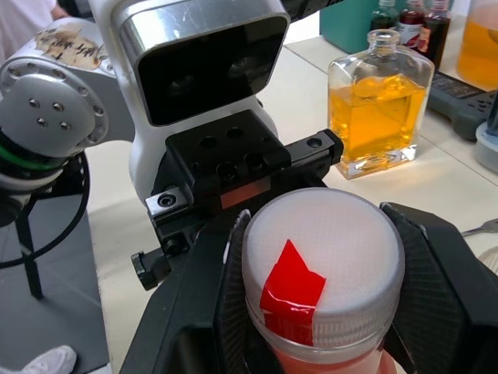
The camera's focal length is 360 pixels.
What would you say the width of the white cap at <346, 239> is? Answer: approximately 3.3 cm
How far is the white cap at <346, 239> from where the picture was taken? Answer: approximately 8.0 cm
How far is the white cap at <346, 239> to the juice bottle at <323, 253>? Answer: approximately 0.6 cm
